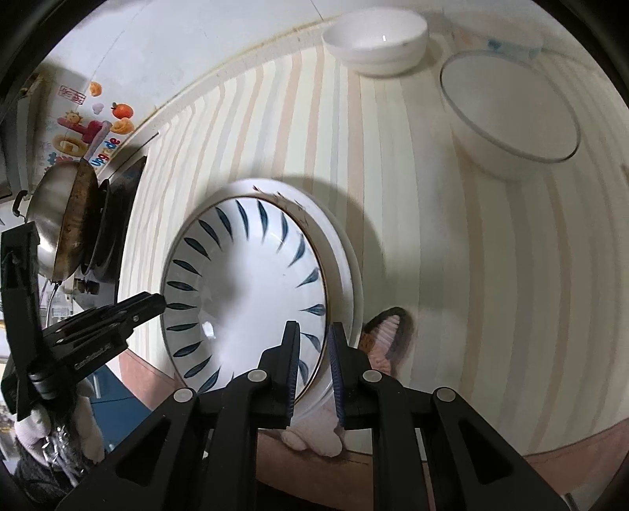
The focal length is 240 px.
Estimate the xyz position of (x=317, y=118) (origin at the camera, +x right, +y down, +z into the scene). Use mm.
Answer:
(4, -151, 215)

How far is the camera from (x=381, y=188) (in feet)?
0.588

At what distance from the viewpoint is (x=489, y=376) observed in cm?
12.4

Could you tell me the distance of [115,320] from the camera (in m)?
0.135

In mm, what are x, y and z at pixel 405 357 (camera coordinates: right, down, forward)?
(64, 64, 152)

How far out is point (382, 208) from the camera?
0.177 metres

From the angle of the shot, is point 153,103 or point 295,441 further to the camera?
point 153,103

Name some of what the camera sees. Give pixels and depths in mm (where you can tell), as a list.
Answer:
- dark-rimmed bowl [511,117]
- white plate [346,271]: 144 mm
- white bowl [377,37]
- leaf plate [244,291]: 197 mm
- metal pan [66,219]

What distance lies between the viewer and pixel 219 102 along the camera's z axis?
301mm

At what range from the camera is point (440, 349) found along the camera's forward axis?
14.4 cm

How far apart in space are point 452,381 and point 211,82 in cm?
50.2

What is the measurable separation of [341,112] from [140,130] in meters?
0.485

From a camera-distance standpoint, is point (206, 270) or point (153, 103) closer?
point (206, 270)

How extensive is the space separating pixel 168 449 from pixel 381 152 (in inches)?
8.79

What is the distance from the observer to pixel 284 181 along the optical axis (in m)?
0.219

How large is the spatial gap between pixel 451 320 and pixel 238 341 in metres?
0.169

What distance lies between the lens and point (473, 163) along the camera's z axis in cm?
15.0

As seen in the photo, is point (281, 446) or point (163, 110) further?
point (163, 110)
